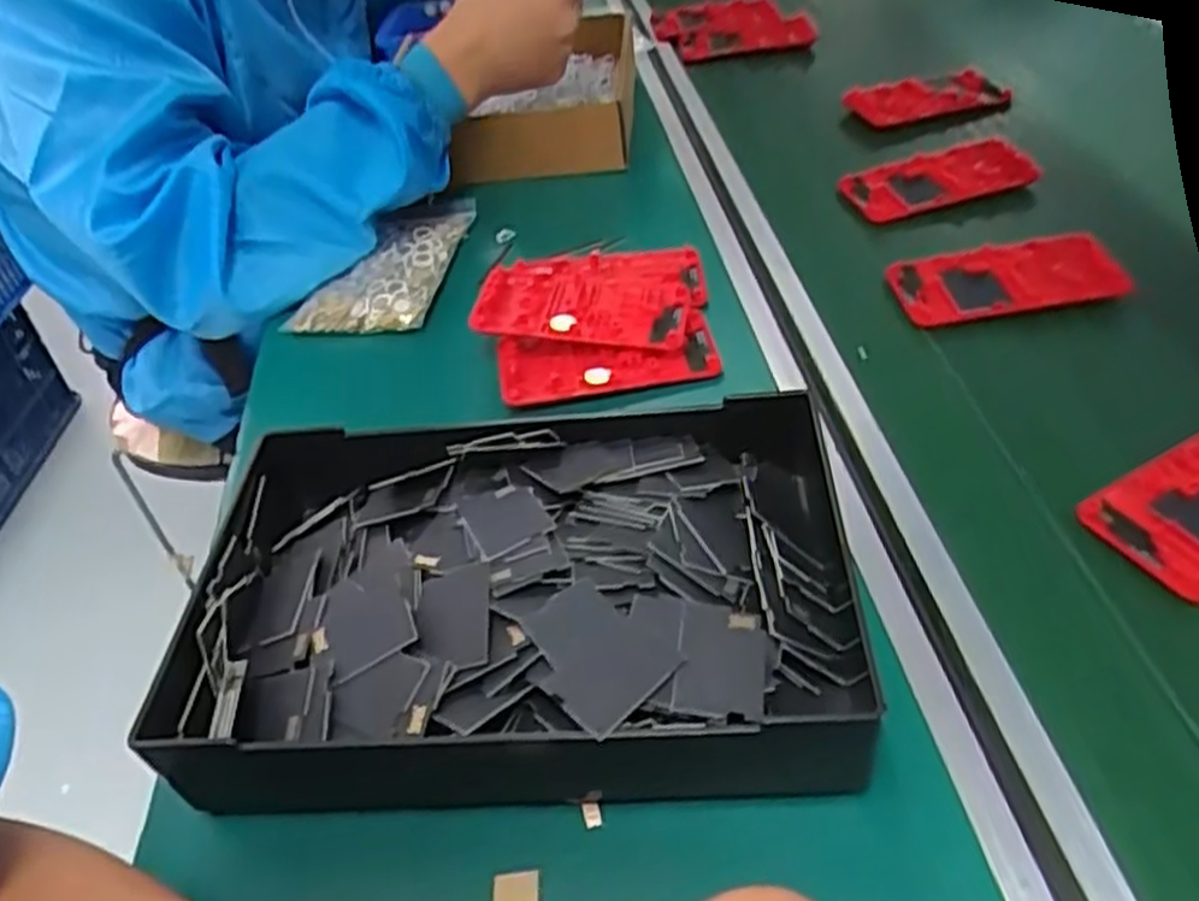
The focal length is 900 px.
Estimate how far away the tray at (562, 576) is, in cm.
36.7
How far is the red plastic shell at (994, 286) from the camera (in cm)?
53.4
